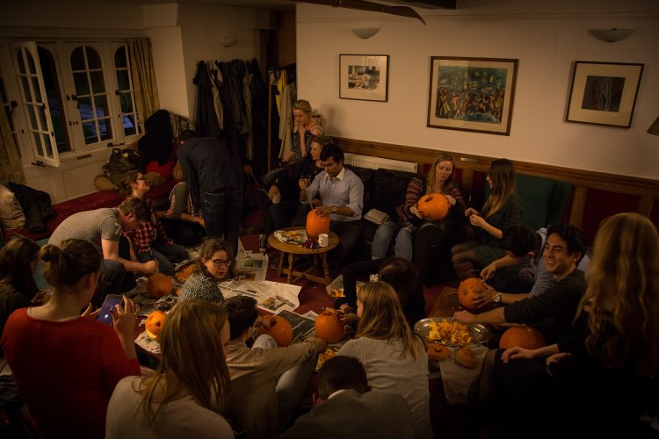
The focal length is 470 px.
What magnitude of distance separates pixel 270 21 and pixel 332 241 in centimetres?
424

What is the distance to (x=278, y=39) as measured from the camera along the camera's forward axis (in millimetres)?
7195

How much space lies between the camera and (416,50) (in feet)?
17.2

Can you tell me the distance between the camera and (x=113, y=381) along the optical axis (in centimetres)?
207

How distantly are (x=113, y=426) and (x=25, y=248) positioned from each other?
1.40 meters

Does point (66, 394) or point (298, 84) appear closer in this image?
point (66, 394)

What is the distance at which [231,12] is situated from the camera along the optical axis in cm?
645

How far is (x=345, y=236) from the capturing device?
4516 millimetres

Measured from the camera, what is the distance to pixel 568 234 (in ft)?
8.50

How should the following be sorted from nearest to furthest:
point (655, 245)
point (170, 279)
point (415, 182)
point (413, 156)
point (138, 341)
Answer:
1. point (655, 245)
2. point (138, 341)
3. point (170, 279)
4. point (415, 182)
5. point (413, 156)

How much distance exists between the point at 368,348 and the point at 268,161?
17.2ft

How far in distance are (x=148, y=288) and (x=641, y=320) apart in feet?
11.0

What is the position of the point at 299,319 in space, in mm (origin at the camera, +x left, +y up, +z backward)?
(239, -785, -3662)

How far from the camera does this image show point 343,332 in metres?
3.20

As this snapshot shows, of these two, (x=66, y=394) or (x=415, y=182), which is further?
(x=415, y=182)

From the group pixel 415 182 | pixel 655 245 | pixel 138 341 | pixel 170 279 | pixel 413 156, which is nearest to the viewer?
pixel 655 245

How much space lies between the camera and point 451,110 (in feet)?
17.1

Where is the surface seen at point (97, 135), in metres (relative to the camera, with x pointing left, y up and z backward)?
(3.00, 1.09, -6.03)

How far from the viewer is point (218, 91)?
6402 mm

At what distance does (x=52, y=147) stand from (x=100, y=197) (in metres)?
0.79

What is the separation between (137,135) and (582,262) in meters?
5.74

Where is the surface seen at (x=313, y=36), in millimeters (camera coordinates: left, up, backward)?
(207, 2331, -5922)

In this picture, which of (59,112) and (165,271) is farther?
(59,112)
